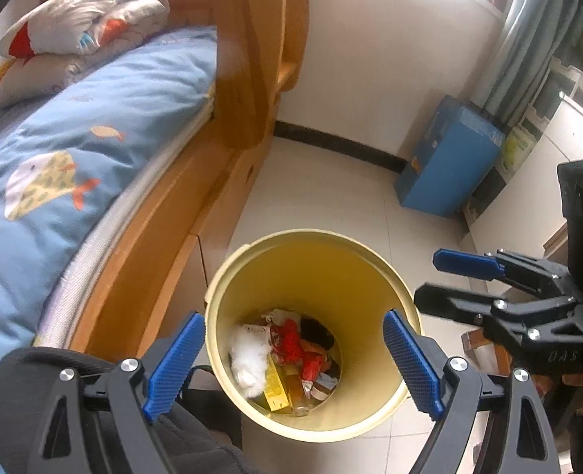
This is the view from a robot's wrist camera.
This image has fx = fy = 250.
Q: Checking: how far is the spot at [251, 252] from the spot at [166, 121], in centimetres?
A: 20.9 cm.
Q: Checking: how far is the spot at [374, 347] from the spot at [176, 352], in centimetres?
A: 38.1 cm.
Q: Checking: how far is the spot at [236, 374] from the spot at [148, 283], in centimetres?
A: 21.0 cm.
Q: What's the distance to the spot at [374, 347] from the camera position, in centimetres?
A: 38.2 cm.
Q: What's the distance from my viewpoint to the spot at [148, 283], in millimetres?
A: 264 mm.
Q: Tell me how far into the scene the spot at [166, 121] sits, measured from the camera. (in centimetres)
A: 26.9 cm.
